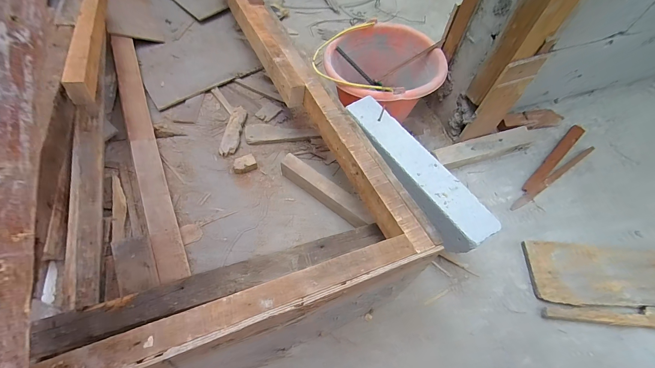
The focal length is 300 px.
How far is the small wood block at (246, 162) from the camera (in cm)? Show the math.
Edge pixels: (232, 169), (256, 161)
Physical span ≈ 6.5 cm
Span in pixels = √((256 - 232)² + (169 - 161)²) = 25 px
Distance from the camera = focal length × physical span / span in pixels = 300 × 6.5 / 25 = 78.0 cm
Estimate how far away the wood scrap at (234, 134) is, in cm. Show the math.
Edge pixels: (241, 106), (225, 156)
Physical span ≈ 14.6 cm
Span in pixels = √((241 - 225)² + (156 - 106)²) = 52 px
Distance from the camera = focal length × physical span / span in pixels = 300 × 14.6 / 52 = 84.2 cm
